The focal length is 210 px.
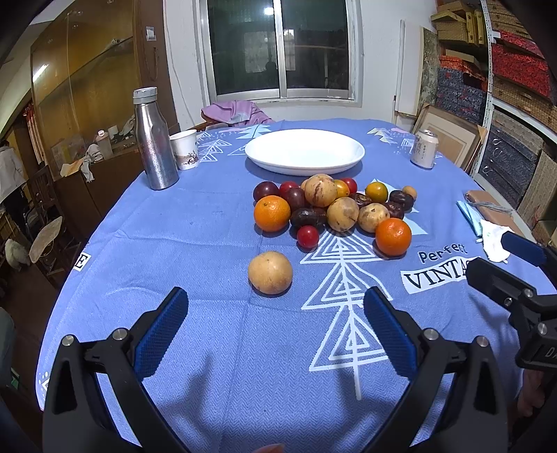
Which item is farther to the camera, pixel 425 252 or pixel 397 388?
pixel 425 252

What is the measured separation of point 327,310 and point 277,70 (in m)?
1.685

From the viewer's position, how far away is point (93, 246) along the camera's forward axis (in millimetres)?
269

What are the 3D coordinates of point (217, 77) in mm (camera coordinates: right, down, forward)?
(-448, -1185, 1320)

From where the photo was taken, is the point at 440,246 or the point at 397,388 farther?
the point at 440,246

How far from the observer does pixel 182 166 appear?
464mm

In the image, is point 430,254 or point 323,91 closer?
point 430,254

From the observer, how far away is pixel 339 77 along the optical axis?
130.9 centimetres

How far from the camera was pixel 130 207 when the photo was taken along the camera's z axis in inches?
13.83

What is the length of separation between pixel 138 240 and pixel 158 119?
0.790 ft

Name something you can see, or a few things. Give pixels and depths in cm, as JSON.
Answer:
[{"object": "blue tablecloth", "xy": [209, 348], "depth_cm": 16.7}, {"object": "empty white plate", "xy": [305, 152], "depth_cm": 47.8}, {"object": "steel bottle", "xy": [155, 139], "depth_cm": 34.5}, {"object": "can", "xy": [424, 149], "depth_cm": 39.8}]

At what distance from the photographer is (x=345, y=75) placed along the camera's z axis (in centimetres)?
128.9

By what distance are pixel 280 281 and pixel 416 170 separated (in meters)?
0.442

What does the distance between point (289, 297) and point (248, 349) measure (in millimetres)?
67

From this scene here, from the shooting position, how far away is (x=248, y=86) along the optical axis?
138.6 centimetres

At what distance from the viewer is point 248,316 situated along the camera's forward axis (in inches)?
7.55

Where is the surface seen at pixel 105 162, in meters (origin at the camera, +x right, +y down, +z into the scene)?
(-1.034, -0.410, 0.951)

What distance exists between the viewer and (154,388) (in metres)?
0.131
